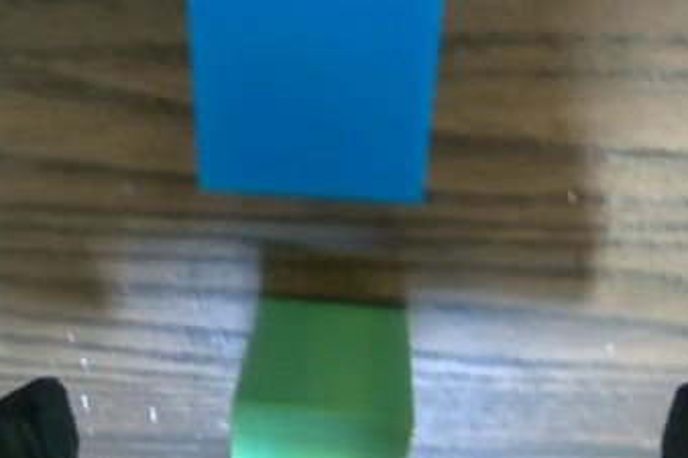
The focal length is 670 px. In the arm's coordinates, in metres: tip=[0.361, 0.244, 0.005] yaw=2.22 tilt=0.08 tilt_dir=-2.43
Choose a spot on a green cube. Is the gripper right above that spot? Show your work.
Green cube: pixel (324, 387)
Spot straight below the gripper: (371, 415)
Offset right in the image ≈ -0.007 m
Offset up in the image ≈ 0.006 m
Image right, in the arm's axes = (cos(yaw), sin(yaw)) = (cos(2.22), sin(2.22)) = (-0.605, 0.797)
Image up, in the arm's axes = (-sin(yaw), cos(yaw)) = (-0.797, -0.605)
Move = offset right × image right + offset up × image up = -0.007 × (-0.605, 0.797) + 0.006 × (-0.797, -0.605) = (-0.001, -0.009) m
New position = tip + move = (0.361, 0.244) + (-0.001, -0.009) = (0.360, 0.235) m
Distance to move = √((-0.001)² + (-0.009)²) = 0.009 m
Lined up (within 0.02 m)? 0.009 < 0.02, so yes
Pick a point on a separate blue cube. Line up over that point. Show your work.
Separate blue cube: pixel (316, 9)
Spot straight below the gripper: (371, 415)
Offset right in the image ≈ -0.006 m
Offset up in the image ≈ 0.060 m
Image right, in the arm's axes = (cos(yaw), sin(yaw)) = (cos(2.22), sin(2.22)) = (-0.605, 0.797)
Image up, in the arm's axes = (-sin(yaw), cos(yaw)) = (-0.797, -0.605)
Move = offset right × image right + offset up × image up = -0.006 × (-0.605, 0.797) + 0.060 × (-0.797, -0.605) = (-0.044, -0.041) m
New position = tip + move = (0.361, 0.244) + (-0.044, -0.041) = (0.317, 0.203) m
Distance to move = √((-0.044)² + (-0.041)²) = 0.060 m
Lined up already (within 0.02 m)? 0.060 ≥ 0.02, so no
